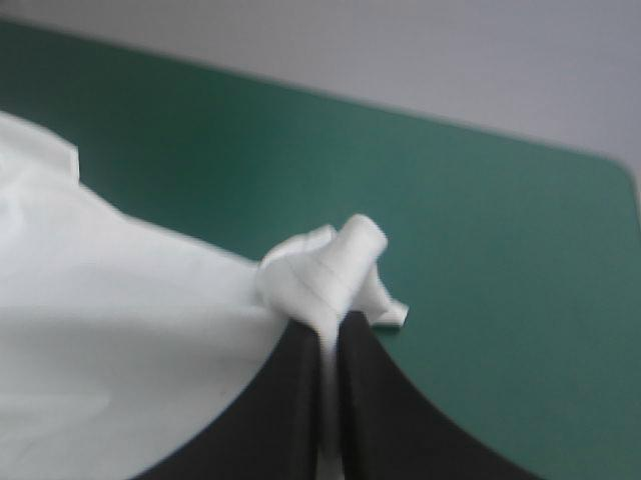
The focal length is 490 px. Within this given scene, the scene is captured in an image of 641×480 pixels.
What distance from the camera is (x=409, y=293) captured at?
1.586ft

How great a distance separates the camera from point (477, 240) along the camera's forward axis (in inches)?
20.74

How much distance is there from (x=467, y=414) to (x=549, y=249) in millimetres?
206

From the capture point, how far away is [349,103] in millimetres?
631

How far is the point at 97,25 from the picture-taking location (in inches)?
26.61

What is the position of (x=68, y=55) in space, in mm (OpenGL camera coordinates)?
(-317, 204, -632)

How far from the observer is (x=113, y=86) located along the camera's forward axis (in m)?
0.609

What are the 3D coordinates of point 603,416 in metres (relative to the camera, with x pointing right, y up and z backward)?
(0.239, -0.169, -0.421)

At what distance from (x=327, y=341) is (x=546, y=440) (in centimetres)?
38.1

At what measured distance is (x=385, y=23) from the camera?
2.433 ft

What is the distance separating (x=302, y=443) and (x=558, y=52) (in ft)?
2.636

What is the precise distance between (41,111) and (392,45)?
1.514ft

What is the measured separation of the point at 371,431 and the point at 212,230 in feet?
1.474

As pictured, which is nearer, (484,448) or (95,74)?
(484,448)

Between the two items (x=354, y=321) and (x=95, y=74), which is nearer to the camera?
(x=354, y=321)

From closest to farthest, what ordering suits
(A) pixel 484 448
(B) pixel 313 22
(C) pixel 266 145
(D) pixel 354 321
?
(A) pixel 484 448 < (D) pixel 354 321 < (C) pixel 266 145 < (B) pixel 313 22

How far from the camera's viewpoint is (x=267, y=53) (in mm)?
673

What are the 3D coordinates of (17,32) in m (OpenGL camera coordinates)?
(-0.392, 0.240, -0.649)

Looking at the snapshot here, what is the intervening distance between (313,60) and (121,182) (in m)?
0.305

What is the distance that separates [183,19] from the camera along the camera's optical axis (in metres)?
0.701

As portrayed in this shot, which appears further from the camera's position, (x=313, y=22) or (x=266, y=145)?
(x=313, y=22)

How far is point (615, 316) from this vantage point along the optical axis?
483mm

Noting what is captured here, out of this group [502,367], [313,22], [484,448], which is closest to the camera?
[484,448]
